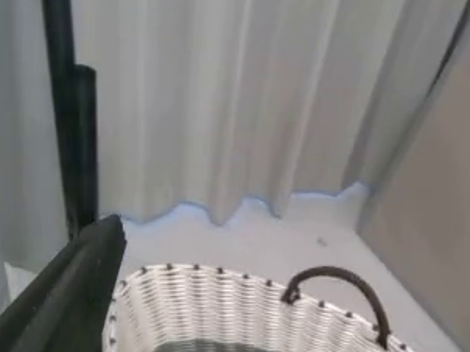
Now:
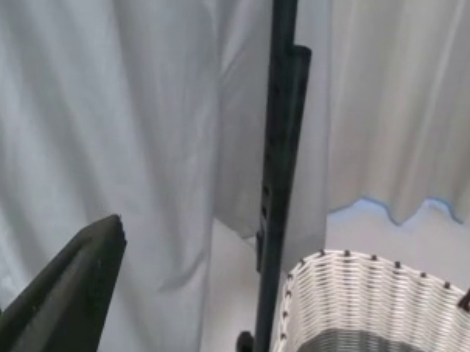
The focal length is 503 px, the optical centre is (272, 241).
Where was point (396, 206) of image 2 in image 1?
[215, 207]
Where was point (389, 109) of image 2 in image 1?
[196, 114]
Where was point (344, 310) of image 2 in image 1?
[176, 323]
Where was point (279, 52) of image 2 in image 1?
[59, 73]
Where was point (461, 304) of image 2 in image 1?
[284, 298]
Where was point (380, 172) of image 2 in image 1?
[196, 175]
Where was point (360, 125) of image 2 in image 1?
[169, 131]
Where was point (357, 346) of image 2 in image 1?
out of view
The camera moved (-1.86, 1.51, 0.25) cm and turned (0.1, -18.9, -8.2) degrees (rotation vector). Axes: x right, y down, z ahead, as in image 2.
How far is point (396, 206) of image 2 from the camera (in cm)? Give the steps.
Match in image 1: (215, 207)
Lens distortion: small
Without the rotation = (215, 207) rotated by (-0.1, 18.9, 8.2) degrees = (388, 211)
Shift in x = 388 - 396 = -8 px, too small to triangulate
Depth: about 135.0 cm
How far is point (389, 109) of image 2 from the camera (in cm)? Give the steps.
Match in image 1: (196, 114)
Lens distortion: small
Without the rotation = (196, 114) rotated by (-0.1, 18.9, 8.2) degrees = (382, 116)
Shift in x = 382 - 389 = -7 px, too small to triangulate
Depth: about 119.2 cm
